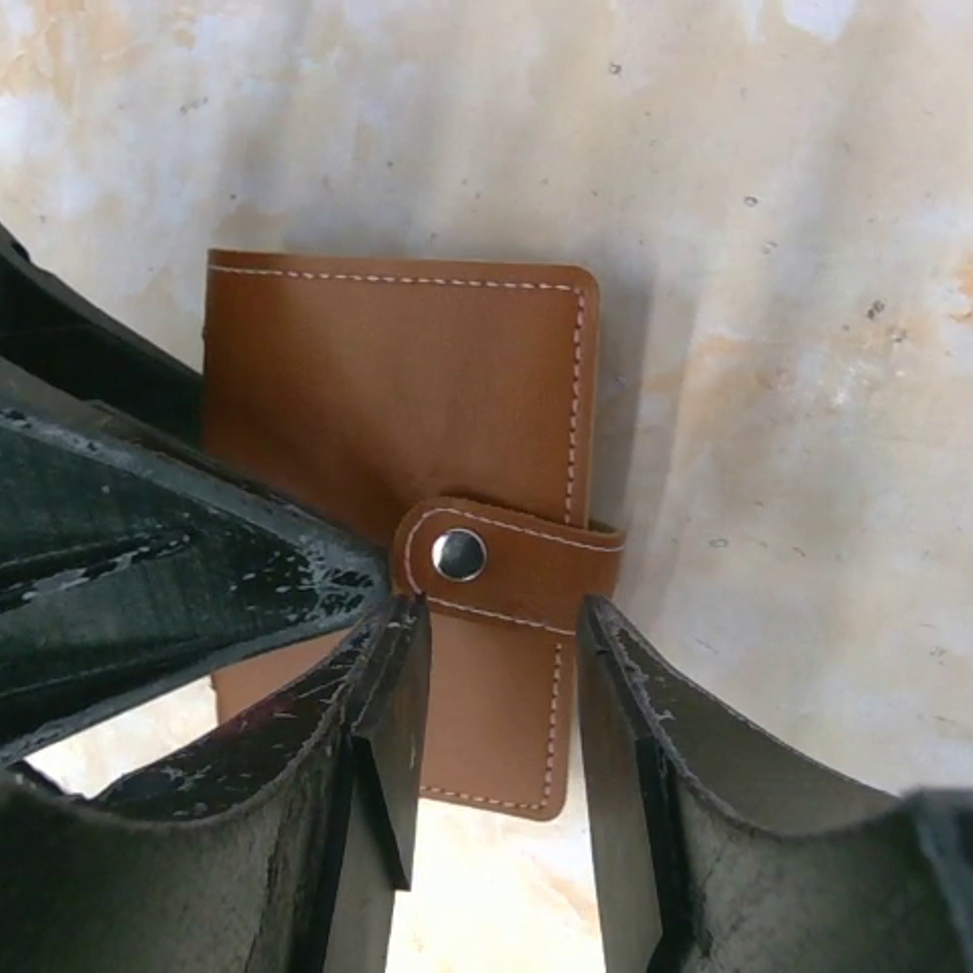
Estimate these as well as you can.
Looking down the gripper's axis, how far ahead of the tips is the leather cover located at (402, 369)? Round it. 4 centimetres in the pointing direction.
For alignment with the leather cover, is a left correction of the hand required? yes
